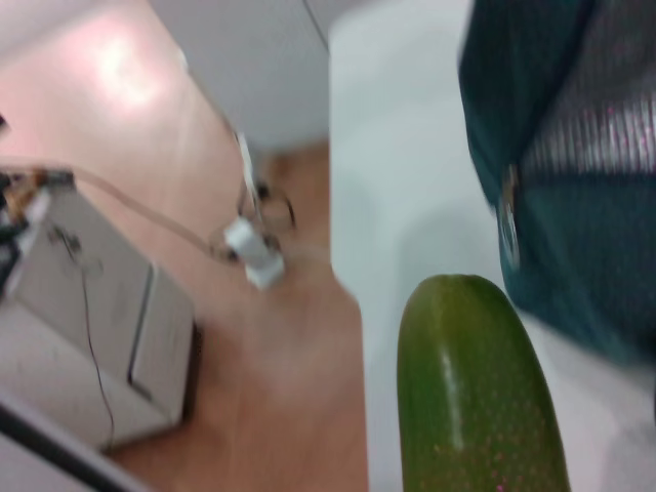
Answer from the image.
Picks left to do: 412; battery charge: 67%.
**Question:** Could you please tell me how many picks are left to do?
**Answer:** There are 412 picks left to do.

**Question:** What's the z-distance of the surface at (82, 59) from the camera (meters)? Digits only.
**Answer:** 3.20

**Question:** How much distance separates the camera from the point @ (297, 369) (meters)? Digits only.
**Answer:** 1.43

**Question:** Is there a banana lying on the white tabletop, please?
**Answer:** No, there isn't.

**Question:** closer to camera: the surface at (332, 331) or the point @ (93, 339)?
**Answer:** point @ (93, 339)

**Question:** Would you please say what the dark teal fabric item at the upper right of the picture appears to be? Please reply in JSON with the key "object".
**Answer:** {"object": "bag"}

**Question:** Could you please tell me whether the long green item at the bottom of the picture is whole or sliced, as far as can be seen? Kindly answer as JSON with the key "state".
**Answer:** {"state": "whole"}

